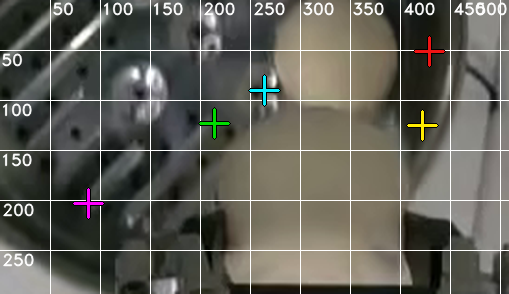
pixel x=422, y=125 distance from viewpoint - 33.2 centimetres
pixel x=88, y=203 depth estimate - 37.0 centimetres
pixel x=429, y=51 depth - 34.2 centimetres
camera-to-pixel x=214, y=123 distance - 38.2 centimetres
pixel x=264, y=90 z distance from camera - 38.5 centimetres
